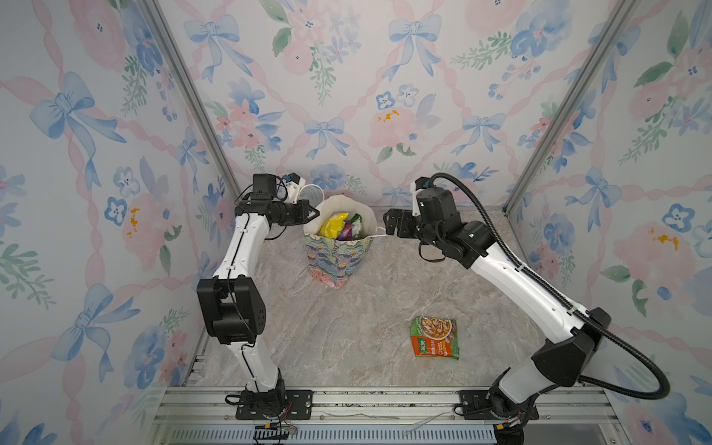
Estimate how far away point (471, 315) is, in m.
0.922
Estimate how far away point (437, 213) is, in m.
0.544
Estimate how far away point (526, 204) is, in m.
1.156
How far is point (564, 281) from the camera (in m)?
0.932
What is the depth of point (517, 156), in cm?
106.9
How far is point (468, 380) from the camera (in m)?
0.800
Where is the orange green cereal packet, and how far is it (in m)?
(430, 336), 0.867 m
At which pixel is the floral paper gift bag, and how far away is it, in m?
(333, 262), 0.874 m
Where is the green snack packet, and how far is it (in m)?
(356, 222), 0.940 m
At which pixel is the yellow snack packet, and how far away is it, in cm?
(332, 228), 86.0 cm
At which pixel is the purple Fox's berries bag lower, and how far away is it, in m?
(346, 234), 0.893 m
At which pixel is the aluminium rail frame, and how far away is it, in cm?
(183, 416), 73.8 cm
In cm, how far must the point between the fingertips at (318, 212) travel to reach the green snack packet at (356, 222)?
14.1
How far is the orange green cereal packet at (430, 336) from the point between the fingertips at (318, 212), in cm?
52.5
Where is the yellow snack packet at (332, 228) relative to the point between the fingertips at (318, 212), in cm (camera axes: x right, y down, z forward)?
4.6, 5.1, -1.3
